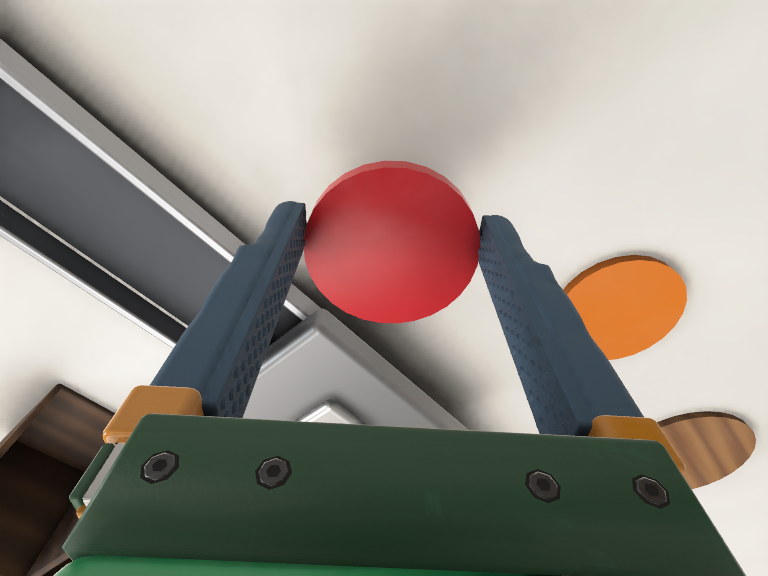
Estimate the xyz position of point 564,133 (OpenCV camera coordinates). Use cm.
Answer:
(8.7, -7.4, 19.8)

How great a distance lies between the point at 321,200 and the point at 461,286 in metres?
0.07

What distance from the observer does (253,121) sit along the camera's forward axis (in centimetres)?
19.6

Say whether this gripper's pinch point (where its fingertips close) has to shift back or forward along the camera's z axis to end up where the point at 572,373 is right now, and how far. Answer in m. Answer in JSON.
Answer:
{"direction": "back", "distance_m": 0.076}

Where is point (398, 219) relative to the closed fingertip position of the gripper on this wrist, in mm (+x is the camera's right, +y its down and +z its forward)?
(2, -1, -14)

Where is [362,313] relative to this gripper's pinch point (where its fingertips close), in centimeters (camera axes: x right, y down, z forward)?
(-1.3, 3.5, 1.3)

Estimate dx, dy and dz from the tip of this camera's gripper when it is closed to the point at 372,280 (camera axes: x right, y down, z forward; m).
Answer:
(-0.008, 0.021, 0.001)

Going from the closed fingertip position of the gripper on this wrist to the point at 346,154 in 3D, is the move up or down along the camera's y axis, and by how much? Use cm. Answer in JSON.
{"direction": "up", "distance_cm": 4.2}

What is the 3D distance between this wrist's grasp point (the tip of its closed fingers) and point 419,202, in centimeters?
2.1

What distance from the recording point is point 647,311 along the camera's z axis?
0.25 meters

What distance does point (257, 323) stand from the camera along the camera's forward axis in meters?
0.10

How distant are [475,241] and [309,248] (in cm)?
6.5

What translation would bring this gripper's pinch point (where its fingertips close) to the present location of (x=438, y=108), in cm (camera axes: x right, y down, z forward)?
(2.2, -5.9, 2.6)

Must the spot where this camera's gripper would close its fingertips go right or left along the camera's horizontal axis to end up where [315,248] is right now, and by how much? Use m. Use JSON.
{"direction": "left", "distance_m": 0.030}

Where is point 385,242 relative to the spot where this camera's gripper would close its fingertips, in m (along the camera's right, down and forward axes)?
(-0.003, 0.007, -0.009)

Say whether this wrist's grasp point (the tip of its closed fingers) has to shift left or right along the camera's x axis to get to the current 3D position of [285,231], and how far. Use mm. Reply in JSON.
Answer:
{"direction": "left", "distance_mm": 37}

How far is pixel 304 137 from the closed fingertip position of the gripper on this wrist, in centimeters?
7.3

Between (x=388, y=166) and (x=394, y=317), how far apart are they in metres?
0.07

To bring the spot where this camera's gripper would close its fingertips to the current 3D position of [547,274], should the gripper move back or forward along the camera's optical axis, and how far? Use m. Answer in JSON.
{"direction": "back", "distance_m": 0.041}

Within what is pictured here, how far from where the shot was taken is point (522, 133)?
0.650 ft
